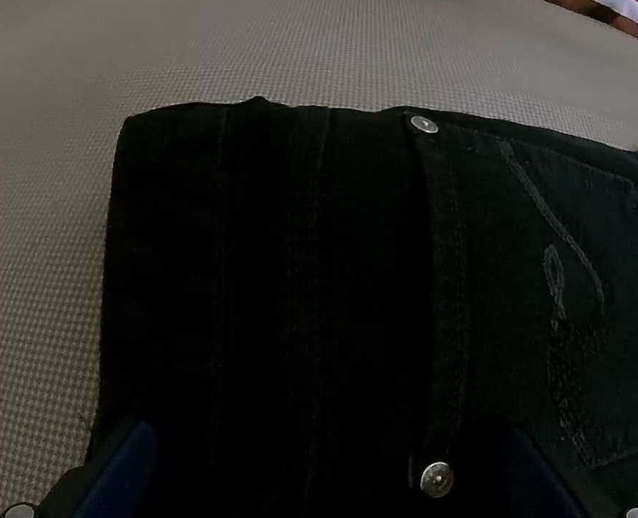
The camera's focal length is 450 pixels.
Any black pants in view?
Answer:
yep
